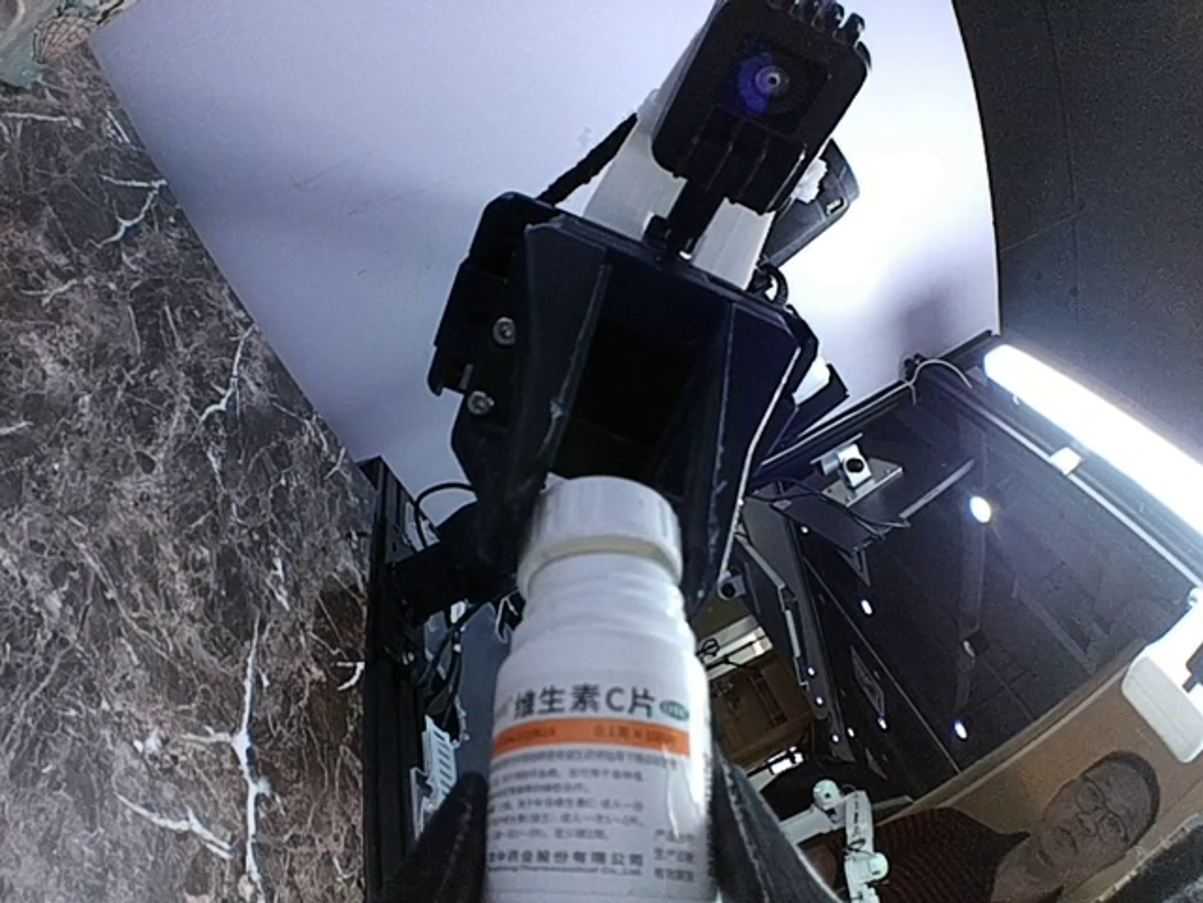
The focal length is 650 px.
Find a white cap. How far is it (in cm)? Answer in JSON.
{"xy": [591, 512], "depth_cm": 10.3}
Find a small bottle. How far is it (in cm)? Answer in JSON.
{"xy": [598, 776], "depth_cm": 7.2}
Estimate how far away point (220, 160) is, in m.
0.544
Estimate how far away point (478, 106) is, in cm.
59.8
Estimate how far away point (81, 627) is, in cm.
23.0
